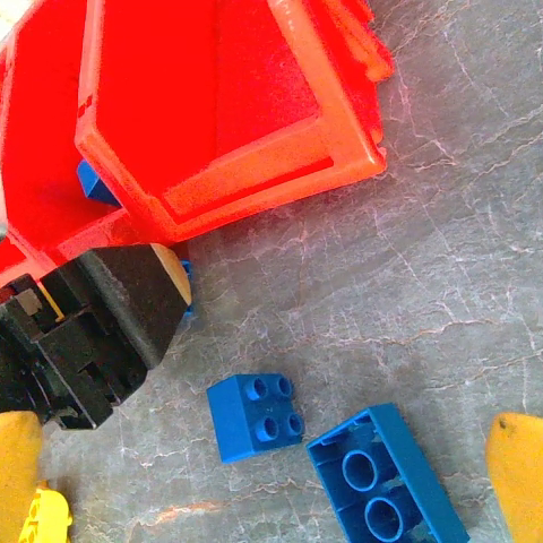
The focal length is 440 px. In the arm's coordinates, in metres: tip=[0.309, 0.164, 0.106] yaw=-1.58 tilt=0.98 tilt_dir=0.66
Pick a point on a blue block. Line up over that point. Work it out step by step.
Blue block: pixel (388, 498)
Going straight down, the gripper lands at: (436, 412)
Error right in the picture ≈ -0.011 m
Error up in the picture ≈ -0.026 m
Picture right, in the arm's axes = (cos(yaw), sin(yaw)) = (cos(-1.58), sin(-1.58)) = (-0.009, -1.000)
Picture up, in the arm's axes = (-sin(yaw), cos(yaw)) = (1.000, -0.009)
Move = error right · picture right + error up · picture up = -0.011 · (-0.009, -1.000) + (-0.026) · (1.000, -0.009) = (-0.026, 0.011) m
Goal = tip + move = (0.309, 0.164) + (-0.026, 0.011) = (0.283, 0.175) m
Length of the move = √((-0.026)² + 0.011²) = 0.028 m
Lined up before the move (within 0.02 m)? 0.028 ≥ 0.02, so no
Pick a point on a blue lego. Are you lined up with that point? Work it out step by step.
Blue lego: pixel (94, 189)
Going straight down, the gripper lands at: (436, 412)
Error right in the picture ≈ -0.195 m
Error up in the picture ≈ 0.132 m
Picture right, in the arm's axes = (cos(yaw), sin(yaw)) = (cos(-1.58), sin(-1.58)) = (-0.009, -1.000)
Picture up, in the arm's axes = (-sin(yaw), cos(yaw)) = (1.000, -0.009)
Move = error right · picture right + error up · picture up = -0.195 · (-0.009, -1.000) + 0.132 · (1.000, -0.009) = (0.134, 0.194) m
Goal = tip + move = (0.309, 0.164) + (0.134, 0.194) = (0.443, 0.358) m
Length of the move = √(0.134² + 0.194²) = 0.236 m
Lined up (within 0.02 m)? 0.236 ≥ 0.02, so no
